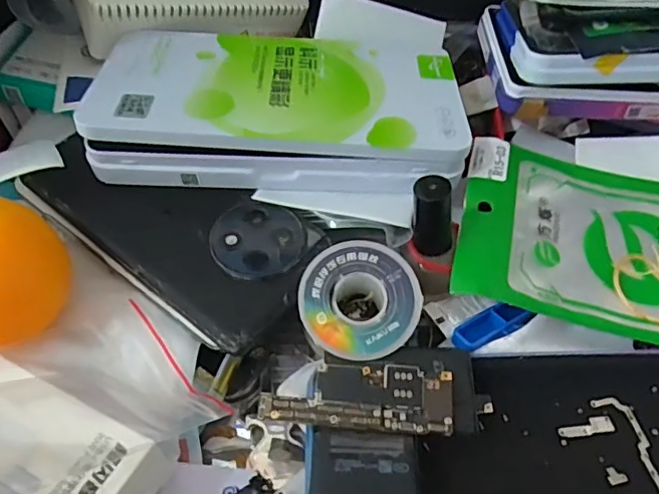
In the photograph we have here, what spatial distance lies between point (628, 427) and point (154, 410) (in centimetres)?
19.5

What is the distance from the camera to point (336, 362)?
0.242m

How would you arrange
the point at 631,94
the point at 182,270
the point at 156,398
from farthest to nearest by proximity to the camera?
1. the point at 631,94
2. the point at 182,270
3. the point at 156,398

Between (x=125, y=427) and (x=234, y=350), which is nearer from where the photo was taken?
(x=125, y=427)

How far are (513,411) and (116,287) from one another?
7.70 inches

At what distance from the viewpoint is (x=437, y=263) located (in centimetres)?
26.4

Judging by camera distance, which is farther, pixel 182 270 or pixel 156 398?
pixel 182 270

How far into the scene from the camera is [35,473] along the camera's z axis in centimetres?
19.3

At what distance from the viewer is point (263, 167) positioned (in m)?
0.278

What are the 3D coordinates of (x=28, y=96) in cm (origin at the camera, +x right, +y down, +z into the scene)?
(-18.2, -9.1, 34.0)

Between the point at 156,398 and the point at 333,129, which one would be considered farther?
the point at 333,129

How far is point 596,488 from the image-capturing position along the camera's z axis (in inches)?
8.72

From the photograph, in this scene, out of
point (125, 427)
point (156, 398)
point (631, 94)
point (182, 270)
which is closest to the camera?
point (125, 427)

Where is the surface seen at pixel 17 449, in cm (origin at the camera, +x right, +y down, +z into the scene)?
(-11.0, 7.1, 19.7)

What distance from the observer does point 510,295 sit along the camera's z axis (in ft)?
0.829

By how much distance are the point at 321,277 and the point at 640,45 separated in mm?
195

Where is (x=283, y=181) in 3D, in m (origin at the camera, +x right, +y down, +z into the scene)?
(-0.023, -0.033, 0.280)

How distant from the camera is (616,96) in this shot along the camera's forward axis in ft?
0.963

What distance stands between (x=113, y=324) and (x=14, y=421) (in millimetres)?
64

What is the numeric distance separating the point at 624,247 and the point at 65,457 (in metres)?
0.263

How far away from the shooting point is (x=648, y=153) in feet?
1.009

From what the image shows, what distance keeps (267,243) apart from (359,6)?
0.588 feet

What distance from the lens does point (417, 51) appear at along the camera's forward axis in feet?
1.081
